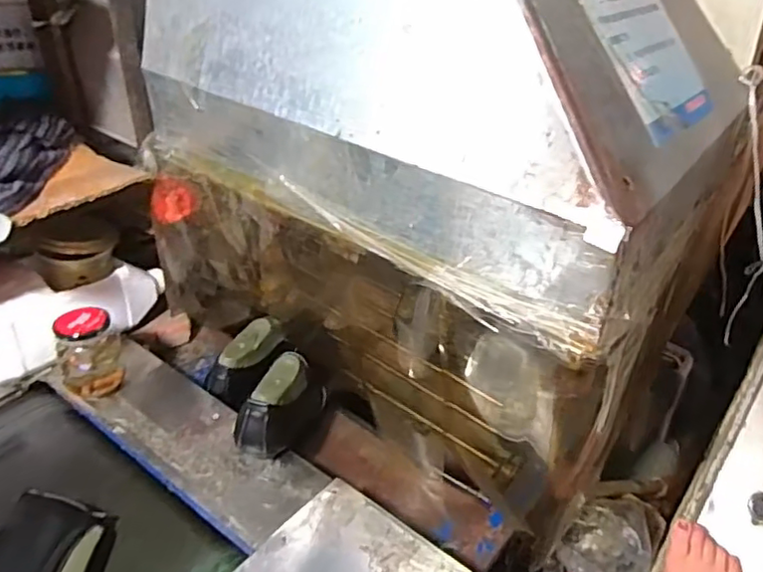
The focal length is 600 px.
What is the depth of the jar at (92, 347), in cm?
87.3
